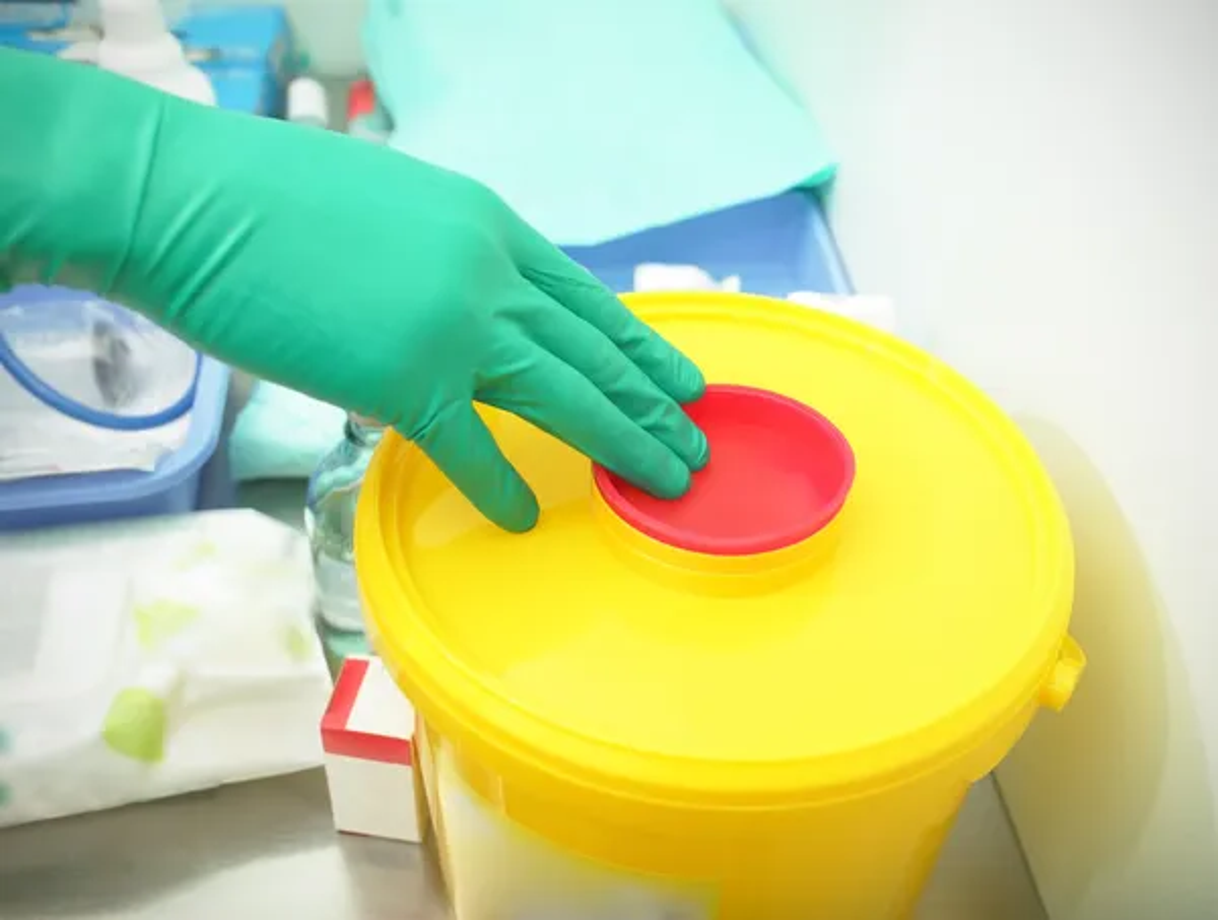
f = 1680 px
- What's the z-distance of the white box located at (370, 754) from the camera? No need to be exact.
- around 548 mm
- Given pixel (250, 224) and the red circular cap located at (748, 478), return the one closer to the camera.
- pixel (250, 224)
- How far off is pixel (459, 126) from whoever took this picture? No need to be exact.
- around 809 mm
- pixel (762, 248) further from lens than pixel (167, 305)
- yes
- What is the Euclidean distance between the red circular cap located at (748, 478) and pixel (762, 248)? No need to be exact.
- around 301 mm
